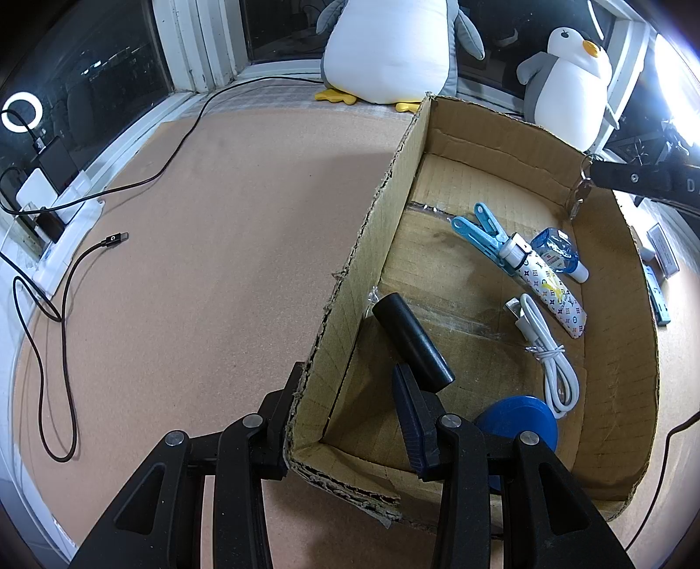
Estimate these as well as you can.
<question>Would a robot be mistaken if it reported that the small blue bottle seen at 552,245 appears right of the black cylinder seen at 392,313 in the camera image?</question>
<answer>No.</answer>
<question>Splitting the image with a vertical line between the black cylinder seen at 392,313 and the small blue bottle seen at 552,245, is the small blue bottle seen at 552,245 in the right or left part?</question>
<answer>Right.</answer>
